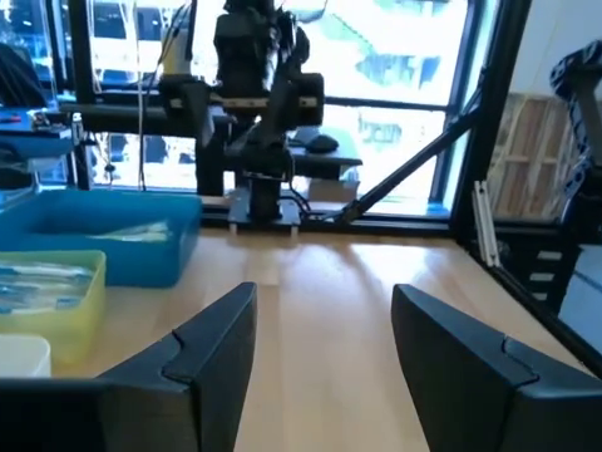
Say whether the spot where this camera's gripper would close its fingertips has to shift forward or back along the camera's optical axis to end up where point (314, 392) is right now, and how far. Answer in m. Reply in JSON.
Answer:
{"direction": "forward", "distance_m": 0.263}

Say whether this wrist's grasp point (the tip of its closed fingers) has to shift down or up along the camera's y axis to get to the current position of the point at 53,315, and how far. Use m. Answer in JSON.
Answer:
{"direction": "down", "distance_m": 0.060}

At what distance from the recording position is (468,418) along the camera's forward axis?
0.070 metres

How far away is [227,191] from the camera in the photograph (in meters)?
1.138

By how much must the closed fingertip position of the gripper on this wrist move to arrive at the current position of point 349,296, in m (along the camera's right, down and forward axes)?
(0.057, 0.074, 0.431)

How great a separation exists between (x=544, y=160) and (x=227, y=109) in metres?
3.623

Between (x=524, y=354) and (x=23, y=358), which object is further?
(x=23, y=358)

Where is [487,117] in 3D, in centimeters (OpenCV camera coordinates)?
(30.3, -17.7, 67.2)

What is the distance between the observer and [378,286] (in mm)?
573

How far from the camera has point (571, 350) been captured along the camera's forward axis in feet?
1.536

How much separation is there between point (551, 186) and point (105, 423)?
13.199 feet

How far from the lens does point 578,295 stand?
89.1cm

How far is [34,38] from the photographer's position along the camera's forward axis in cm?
267.0

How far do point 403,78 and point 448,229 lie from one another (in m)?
2.346

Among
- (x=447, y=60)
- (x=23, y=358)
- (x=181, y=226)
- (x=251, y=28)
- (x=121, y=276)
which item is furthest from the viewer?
(x=447, y=60)

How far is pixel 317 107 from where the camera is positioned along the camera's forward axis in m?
0.481

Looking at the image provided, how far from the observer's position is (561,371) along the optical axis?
0.064 m

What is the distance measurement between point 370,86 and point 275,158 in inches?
93.38

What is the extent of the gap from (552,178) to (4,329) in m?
3.905

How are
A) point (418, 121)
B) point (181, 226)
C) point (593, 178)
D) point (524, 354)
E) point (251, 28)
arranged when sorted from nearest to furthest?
point (524, 354)
point (251, 28)
point (181, 226)
point (593, 178)
point (418, 121)

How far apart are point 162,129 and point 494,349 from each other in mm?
1071

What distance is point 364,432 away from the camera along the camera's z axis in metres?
0.336

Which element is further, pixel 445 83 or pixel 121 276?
pixel 445 83

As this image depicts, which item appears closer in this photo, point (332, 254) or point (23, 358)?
point (23, 358)

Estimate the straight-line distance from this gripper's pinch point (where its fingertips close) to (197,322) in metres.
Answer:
0.040

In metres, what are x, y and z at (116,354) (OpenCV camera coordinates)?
(-0.185, 0.128, 0.395)

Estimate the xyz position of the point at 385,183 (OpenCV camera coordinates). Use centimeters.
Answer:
(14.3, -7.1, 69.7)
